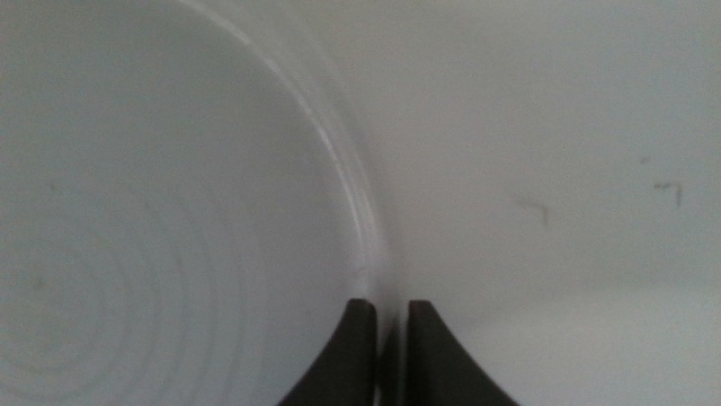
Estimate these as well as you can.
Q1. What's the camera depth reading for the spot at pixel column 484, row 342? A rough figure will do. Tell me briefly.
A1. Approximately 130 mm.

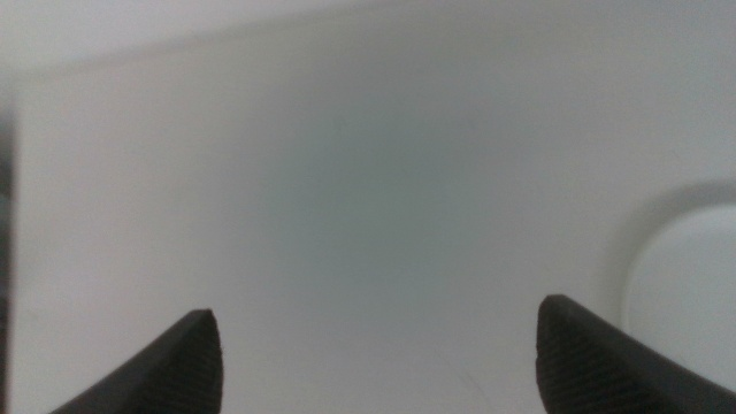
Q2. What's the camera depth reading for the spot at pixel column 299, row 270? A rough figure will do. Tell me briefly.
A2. Approximately 406 mm.

